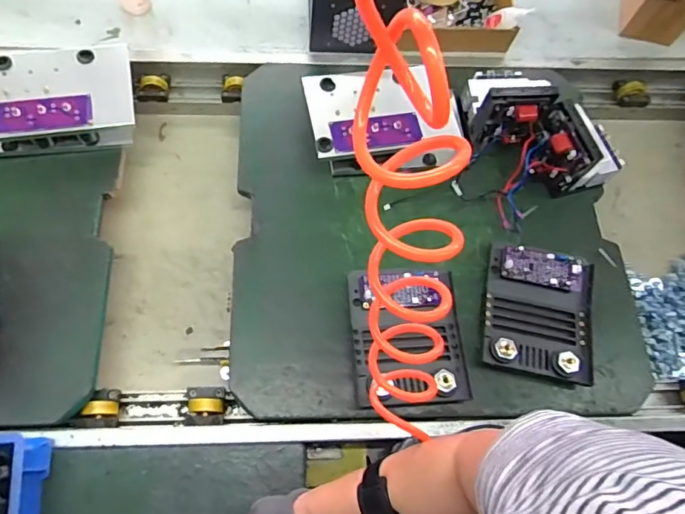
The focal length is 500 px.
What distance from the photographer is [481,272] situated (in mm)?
761

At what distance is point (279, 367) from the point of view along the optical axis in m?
0.687

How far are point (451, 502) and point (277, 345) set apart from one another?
0.320m

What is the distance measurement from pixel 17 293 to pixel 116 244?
0.579 feet

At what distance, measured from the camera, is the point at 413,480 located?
48.1 cm

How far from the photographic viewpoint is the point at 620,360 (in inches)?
29.40

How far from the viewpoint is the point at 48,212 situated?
0.711 meters

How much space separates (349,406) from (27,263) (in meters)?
0.492

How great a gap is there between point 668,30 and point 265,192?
35.02 inches

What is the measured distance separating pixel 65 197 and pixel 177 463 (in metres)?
0.418

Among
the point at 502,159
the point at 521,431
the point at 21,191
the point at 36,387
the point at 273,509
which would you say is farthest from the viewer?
the point at 502,159

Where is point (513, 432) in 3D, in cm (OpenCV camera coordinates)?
(13.1, 13.6, 39.7)

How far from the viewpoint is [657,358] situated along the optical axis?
0.840 metres

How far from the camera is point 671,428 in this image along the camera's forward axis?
741 millimetres

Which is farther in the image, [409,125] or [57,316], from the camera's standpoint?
[409,125]

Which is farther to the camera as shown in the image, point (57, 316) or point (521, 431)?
point (57, 316)

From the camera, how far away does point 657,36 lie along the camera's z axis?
3.488 ft

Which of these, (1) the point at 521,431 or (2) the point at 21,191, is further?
(2) the point at 21,191

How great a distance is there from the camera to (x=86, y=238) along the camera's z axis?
0.709m

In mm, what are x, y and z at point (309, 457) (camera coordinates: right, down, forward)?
(-48, 286, 715)

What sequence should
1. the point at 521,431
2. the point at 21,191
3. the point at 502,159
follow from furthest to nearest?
the point at 502,159 > the point at 21,191 > the point at 521,431

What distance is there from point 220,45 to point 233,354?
557mm

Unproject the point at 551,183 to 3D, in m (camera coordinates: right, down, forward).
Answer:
(0.331, -0.117, 0.819)
